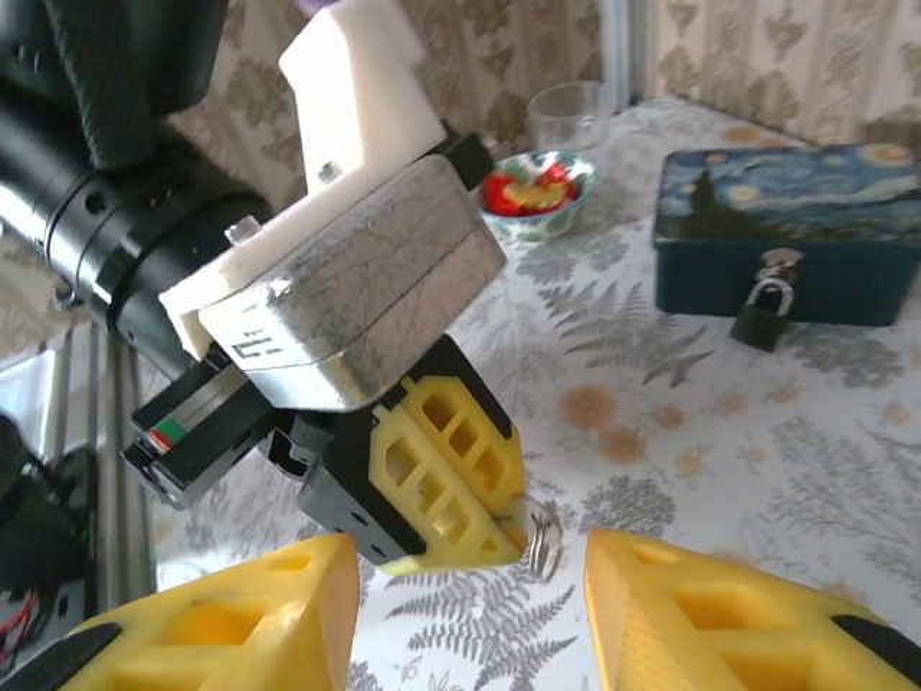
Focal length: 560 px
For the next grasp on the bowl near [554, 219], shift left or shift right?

right

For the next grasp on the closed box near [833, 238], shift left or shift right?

right

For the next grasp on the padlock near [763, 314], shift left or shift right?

right

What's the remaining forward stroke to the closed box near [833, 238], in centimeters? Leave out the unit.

29.2

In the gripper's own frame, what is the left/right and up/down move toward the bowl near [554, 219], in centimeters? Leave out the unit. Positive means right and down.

(8.3, 4.0)

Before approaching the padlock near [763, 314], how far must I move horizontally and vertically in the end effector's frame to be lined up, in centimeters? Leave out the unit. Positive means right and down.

(21.4, 7.7)

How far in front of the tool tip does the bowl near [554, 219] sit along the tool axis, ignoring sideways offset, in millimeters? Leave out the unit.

436

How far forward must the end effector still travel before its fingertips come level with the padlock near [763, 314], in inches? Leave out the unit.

11.8

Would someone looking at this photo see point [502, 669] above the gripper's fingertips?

no

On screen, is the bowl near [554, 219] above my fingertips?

yes

